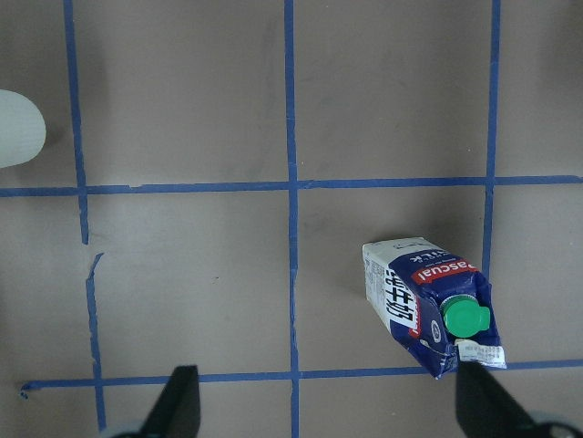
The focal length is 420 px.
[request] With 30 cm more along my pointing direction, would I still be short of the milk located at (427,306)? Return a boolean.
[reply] false
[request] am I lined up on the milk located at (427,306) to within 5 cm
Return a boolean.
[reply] false
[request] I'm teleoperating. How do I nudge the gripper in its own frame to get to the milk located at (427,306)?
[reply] 9.8 cm right, 3.1 cm down and 18.6 cm forward
